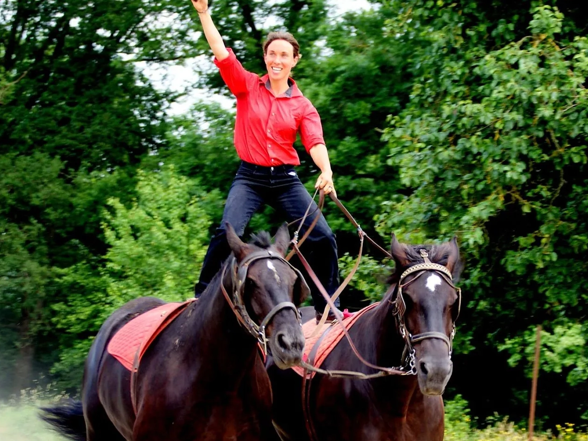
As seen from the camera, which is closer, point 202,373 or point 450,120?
point 202,373

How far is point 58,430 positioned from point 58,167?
2234cm

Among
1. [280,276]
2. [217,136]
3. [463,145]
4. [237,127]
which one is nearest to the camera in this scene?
[280,276]

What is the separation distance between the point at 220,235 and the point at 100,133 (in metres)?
27.6

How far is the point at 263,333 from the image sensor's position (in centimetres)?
854

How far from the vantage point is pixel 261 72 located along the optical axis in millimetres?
37218

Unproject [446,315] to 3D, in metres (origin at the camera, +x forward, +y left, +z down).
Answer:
(8.99, -0.83, 0.52)

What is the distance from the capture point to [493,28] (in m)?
24.1

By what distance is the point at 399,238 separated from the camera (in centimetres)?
2242

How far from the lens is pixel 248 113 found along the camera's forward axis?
11.0m

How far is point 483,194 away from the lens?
858 inches

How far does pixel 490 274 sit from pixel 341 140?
30.4 feet

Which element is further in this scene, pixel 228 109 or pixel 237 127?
pixel 228 109

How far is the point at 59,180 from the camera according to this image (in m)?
36.5

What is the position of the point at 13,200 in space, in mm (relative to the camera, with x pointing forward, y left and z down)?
(35681, 6102, -436)

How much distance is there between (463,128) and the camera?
21.6 meters

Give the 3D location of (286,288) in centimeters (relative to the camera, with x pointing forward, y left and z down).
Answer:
(866, 4, 36)

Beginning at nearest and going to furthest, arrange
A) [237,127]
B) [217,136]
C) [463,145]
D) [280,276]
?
[280,276] → [237,127] → [463,145] → [217,136]

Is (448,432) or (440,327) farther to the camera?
(448,432)

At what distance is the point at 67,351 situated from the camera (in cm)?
3340

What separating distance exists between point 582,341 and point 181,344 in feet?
41.6

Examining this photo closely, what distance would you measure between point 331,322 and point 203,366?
2390 mm

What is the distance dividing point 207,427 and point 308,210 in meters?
2.08
